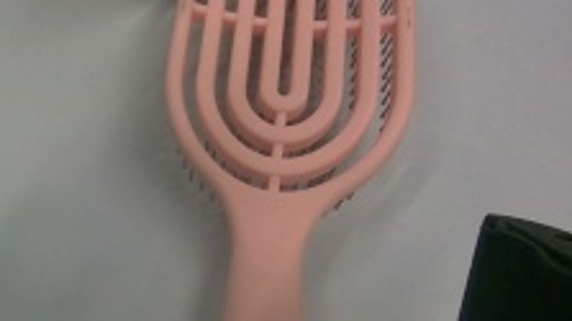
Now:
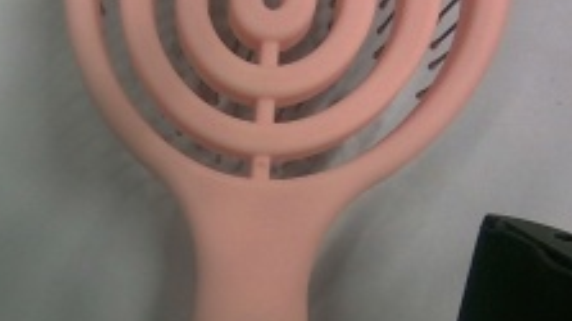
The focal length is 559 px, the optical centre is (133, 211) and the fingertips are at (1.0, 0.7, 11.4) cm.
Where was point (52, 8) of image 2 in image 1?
[142, 100]
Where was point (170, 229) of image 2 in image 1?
[213, 235]
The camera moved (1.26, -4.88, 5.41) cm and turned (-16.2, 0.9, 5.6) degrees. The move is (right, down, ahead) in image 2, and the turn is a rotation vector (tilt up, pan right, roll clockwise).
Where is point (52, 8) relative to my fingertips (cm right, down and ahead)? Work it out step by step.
Match in image 1: (142, 100)
Lens distortion: small
With the camera's turn undone = (142, 100) rotated by (16.2, -0.9, -5.6) degrees = (113, -79)
Parallax in y = -79 - 8 = -87 px
Pixels from centre = -79 - 211 = -290 px
Depth = (focal length * move down - pixels from centre * move ahead) / parallax = (559 * (-4.88) - (-290) * 5.41) / (-87) = (-2727.92 - (-1568.9)) / (-87) = -1159.02 / (-87) = 13.3 cm
Right of the camera = (x - centre x) * depth / focal length = (52 - 133) * 13.3 / 559 = -1.9 cm
Down from the camera = (y - centre y) * depth / focal length = (8 - 211) * 13.3 / 559 = -4.8 cm
Offset = (right, down, depth) - fingertips = (-1.9, -4.8, 13.3) - (1.0, 0.7, 11.4) = (-2.9, -5.5, 1.9) cm
Between the fingers? no
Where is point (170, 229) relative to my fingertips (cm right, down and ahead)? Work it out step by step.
Match in image 1: (213, 235)
Lens distortion: small
With the camera's turn undone = (213, 235) rotated by (16.2, -0.9, -5.6) degrees = (200, 67)
Parallax in y = 67 - 229 = -162 px
Pixels from centre = 67 - 211 = -144 px
Depth = (focal length * move down - pixels from centre * move ahead) / parallax = (559 * (-4.88) - (-144) * 5.41) / (-162) = (-2727.92 - (-779.04)) / (-162) = -1948.88 / (-162) = 12.0 cm
Right of the camera = (x - centre x) * depth / focal length = (170 - 133) * 12.0 / 559 = 0.8 cm
Down from the camera = (y - centre y) * depth / focal length = (229 - 211) * 12.0 / 559 = 0.4 cm
Offset = (right, down, depth) - fingertips = (0.8, 0.4, 12.0) - (1.0, 0.7, 11.4) = (-0.2, -0.3, 0.6) cm
Between the fingers? maybe
